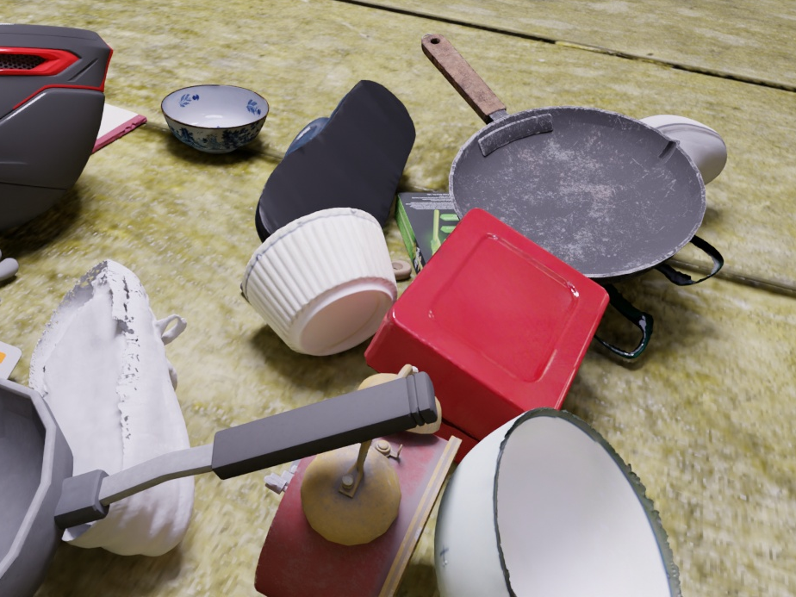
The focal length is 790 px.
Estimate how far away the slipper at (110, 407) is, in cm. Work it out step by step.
Opposite edges: (106, 259), (120, 555)
Actual span parallel to the image plane ≈ 19.0 cm
Apparent span = sqrt((120 - 106)^2 + (555 - 259)^2) = 296 px
Distance = focal length * actual span / apparent span = 790 * 19.0 / 296 = 50.7 cm
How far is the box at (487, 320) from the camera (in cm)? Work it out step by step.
Opposite edges: (598, 284), (456, 459)
Actual span parallel to the image plane ≈ 15.7 cm
Apparent span = sqrt((598 - 456)^2 + (459 - 284)^2) = 225 px
Distance = focal length * actual span / apparent span = 790 * 15.7 / 225 = 55.1 cm
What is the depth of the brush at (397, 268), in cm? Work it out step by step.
Opposite edges: (243, 277), (413, 271)
Actual span parallel to the image plane ≈ 14.5 cm
Apparent span = sqrt((413 - 243)^2 + (277 - 271)^2) = 170 px
Distance = focal length * actual span / apparent span = 790 * 14.5 / 170 = 67.4 cm
